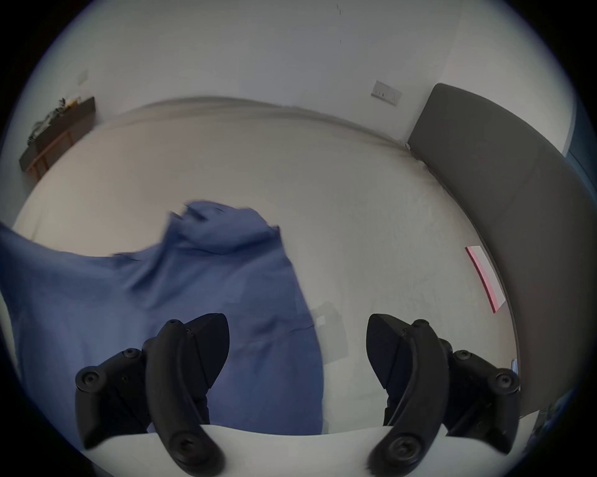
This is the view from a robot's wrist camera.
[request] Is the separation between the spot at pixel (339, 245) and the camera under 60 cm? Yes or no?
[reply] Yes.
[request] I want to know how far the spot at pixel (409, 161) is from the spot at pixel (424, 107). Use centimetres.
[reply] 47.3 cm.
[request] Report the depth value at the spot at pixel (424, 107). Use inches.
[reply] 26.0 in.
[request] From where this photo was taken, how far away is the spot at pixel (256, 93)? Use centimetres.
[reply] 69.6 cm.
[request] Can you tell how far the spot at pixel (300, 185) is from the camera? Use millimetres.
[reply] 314 mm.
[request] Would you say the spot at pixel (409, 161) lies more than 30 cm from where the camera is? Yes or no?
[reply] Yes.
